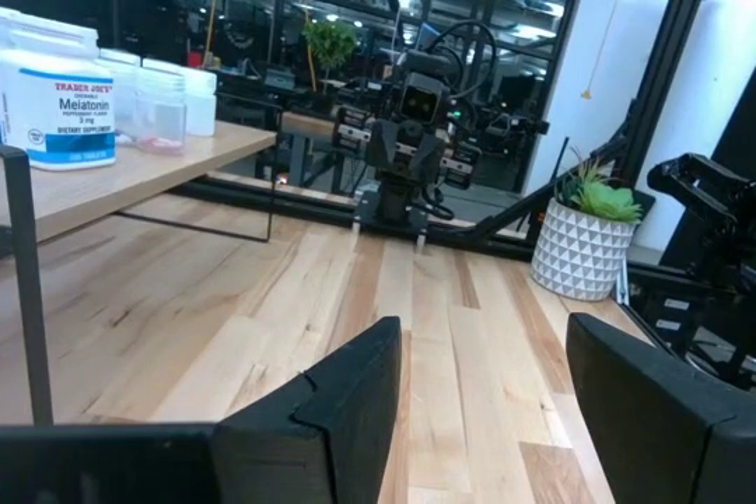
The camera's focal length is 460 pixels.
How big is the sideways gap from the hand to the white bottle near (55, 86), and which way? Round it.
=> left by 0.23 metres
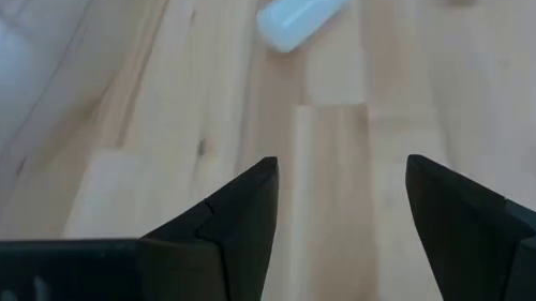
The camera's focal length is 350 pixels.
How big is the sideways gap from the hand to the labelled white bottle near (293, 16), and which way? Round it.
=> left by 0.02 metres
